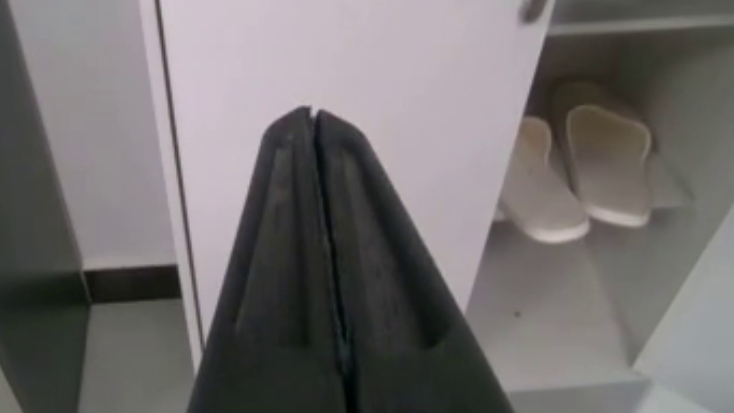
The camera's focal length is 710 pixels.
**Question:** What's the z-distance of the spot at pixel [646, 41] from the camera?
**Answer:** 70.9 centimetres

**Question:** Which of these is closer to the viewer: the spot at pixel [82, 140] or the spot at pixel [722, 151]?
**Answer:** The spot at pixel [722, 151]

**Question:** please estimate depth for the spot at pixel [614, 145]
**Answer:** 68.1 centimetres

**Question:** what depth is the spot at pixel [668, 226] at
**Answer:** 68.9 centimetres

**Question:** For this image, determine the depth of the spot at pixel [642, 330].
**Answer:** 73.9 centimetres

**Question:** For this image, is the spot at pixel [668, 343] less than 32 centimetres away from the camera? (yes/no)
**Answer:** No

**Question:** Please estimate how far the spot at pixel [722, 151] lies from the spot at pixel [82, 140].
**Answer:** 60.0 centimetres

